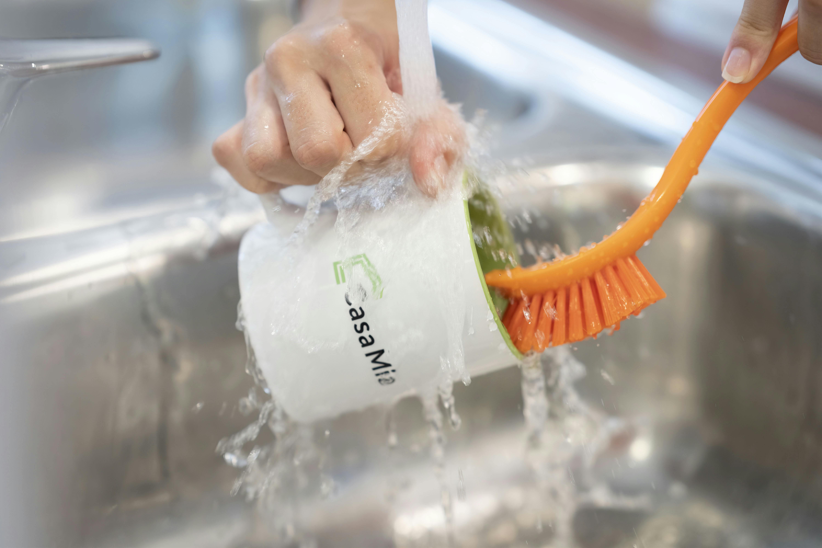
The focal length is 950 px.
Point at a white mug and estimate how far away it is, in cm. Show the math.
Position in the image: (367, 306)
Opposite edges: (244, 309), (498, 301)
Span in pixels = √((498 − 244)² + (309 − 301)²) = 254 px
Actual span ≈ 9.5 cm
Depth = focal length × actual span / span in pixels = 950 × 9.5 / 254 = 35.5 cm
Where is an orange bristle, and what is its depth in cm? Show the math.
Position in the image: (582, 306)
Opposite edges: (508, 333), (654, 280)
Span in pixels = √((654 − 508)² + (333 − 280)²) = 155 px
Actual span ≈ 6.1 cm
Depth = focal length × actual span / span in pixels = 950 × 6.1 / 155 = 37.4 cm
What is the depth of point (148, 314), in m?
0.463
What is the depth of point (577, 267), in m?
0.367
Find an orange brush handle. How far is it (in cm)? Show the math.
Position in the image: (657, 195)
Opposite edges: (509, 293), (798, 47)
Span in pixels = √((798 − 509)² + (293 − 47)²) = 380 px
Actual span ≈ 14.7 cm
Depth = focal length × actual span / span in pixels = 950 × 14.7 / 380 = 36.8 cm
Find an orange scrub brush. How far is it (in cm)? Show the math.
Position in the image: (613, 260)
Opposite edges: (522, 351), (796, 20)
Span in pixels = √((796 − 522)² + (351 − 20)²) = 430 px
Actual span ≈ 16.7 cm
Depth = focal length × actual span / span in pixels = 950 × 16.7 / 430 = 36.9 cm
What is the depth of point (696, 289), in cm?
48.7
